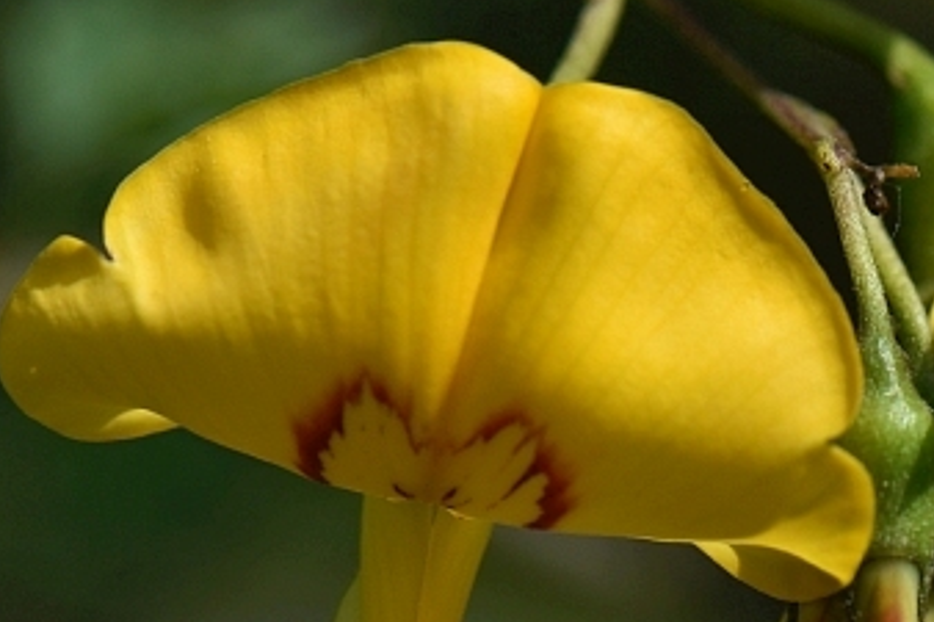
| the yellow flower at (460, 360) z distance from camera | 7.1 cm |
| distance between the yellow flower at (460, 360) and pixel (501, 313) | 0.2 cm |
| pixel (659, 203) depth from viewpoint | 6.8 cm |
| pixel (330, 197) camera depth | 6.9 cm |
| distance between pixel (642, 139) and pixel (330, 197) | 0.7 cm |
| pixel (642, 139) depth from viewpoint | 6.8 cm |
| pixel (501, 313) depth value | 7.0 cm |
